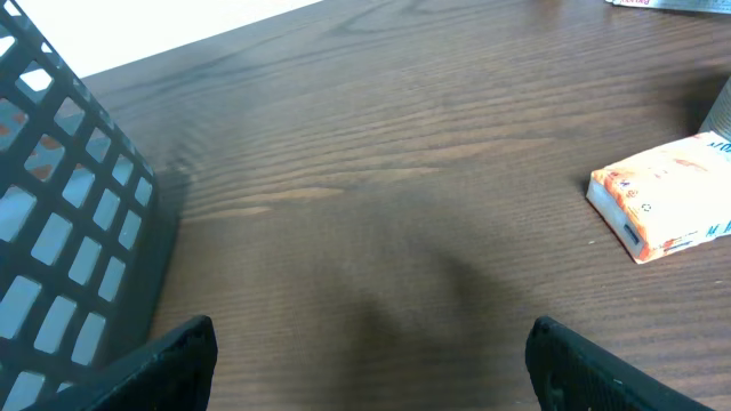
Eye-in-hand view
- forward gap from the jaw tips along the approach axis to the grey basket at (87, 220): 0.11 meters
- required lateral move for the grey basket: left
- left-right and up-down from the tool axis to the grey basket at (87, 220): 0.16 meters to the left, 0.03 meters down
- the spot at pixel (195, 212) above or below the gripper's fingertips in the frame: above
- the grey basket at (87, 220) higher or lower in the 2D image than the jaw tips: higher
